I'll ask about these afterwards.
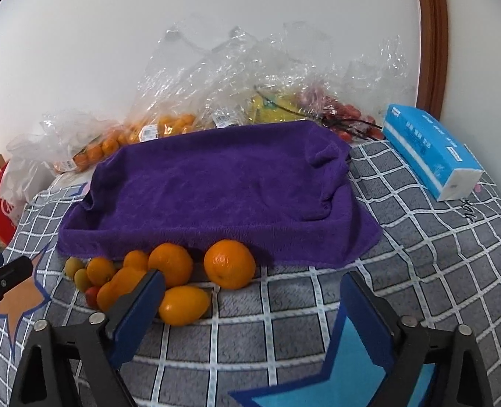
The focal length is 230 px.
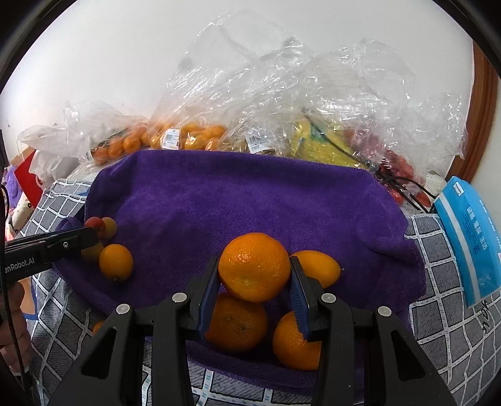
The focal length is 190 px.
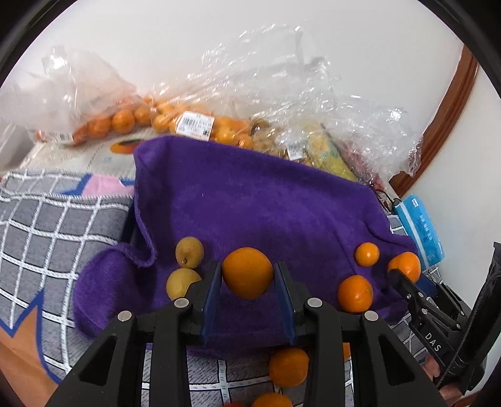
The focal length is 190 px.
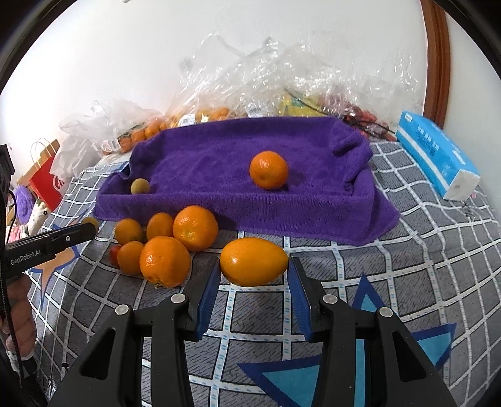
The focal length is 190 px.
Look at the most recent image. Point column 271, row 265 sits 10.8 cm from the camera.
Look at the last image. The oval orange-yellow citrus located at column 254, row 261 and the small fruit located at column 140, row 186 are 20.5 cm apart.
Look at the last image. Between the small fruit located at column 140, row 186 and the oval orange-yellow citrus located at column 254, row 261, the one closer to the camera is the oval orange-yellow citrus.
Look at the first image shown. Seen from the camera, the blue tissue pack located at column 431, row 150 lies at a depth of 20.5 cm.
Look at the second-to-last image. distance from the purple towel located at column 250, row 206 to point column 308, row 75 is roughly 26.5 cm
